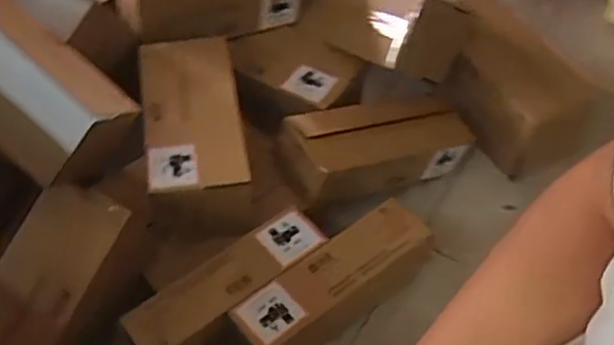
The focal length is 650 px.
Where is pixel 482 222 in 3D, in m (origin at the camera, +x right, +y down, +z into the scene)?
(0.447, 0.134, 1.774)

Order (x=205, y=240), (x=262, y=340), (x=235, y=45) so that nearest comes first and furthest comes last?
(x=262, y=340) → (x=205, y=240) → (x=235, y=45)

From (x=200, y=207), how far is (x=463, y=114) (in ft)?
2.442

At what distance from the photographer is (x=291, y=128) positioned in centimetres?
165.9

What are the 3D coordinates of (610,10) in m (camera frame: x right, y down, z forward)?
(0.867, -0.464, 2.089)

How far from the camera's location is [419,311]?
5.682 ft

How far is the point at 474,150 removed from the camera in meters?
1.796

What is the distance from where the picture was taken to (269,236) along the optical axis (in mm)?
1480

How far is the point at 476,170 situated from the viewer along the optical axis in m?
1.793

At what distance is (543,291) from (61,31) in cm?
160.9

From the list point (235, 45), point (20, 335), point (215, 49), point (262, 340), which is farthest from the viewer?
point (235, 45)

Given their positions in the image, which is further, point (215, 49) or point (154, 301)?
point (215, 49)

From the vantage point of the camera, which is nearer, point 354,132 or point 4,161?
point 4,161

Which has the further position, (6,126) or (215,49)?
(215,49)

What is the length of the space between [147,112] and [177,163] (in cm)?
19.1

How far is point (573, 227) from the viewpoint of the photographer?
17.96 inches

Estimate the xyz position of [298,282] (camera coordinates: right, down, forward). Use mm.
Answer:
(-22, 237, 1401)

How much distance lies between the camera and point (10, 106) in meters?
1.371

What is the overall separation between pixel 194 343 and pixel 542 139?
0.923 meters

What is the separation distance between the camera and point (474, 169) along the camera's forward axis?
1791 mm

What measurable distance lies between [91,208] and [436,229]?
89.2cm

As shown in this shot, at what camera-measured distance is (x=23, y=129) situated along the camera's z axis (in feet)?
4.412

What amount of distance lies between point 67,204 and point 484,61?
1.122 metres
